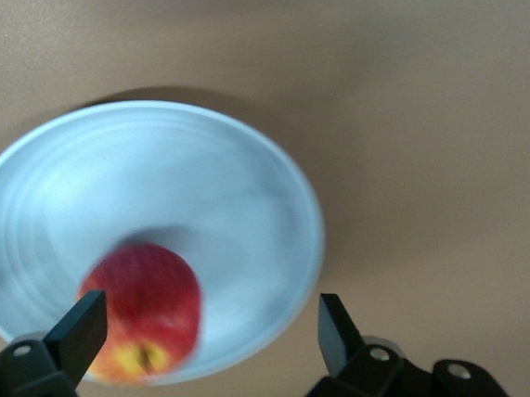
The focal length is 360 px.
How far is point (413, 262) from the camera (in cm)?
28.0
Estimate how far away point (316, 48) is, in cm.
19.5
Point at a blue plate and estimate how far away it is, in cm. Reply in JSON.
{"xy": [47, 193], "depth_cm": 19.6}
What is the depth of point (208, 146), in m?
0.197
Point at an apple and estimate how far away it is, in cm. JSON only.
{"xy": [141, 311], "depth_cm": 17.4}
